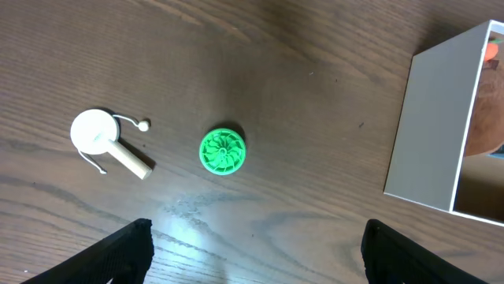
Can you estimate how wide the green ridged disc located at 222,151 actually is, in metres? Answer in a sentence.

The physical width of the green ridged disc located at 222,151 comes out to 0.05 metres.

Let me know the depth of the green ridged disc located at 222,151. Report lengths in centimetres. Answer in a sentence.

The green ridged disc located at 222,151 is at a depth of 28 centimetres.

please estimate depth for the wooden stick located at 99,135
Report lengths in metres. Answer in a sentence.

The estimated depth of the wooden stick located at 99,135 from the camera is 0.29 metres.

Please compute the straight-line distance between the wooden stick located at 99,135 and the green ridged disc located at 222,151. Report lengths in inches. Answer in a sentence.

In the real scene, the wooden stick located at 99,135 and the green ridged disc located at 222,151 are separated by 6 inches, point to point.

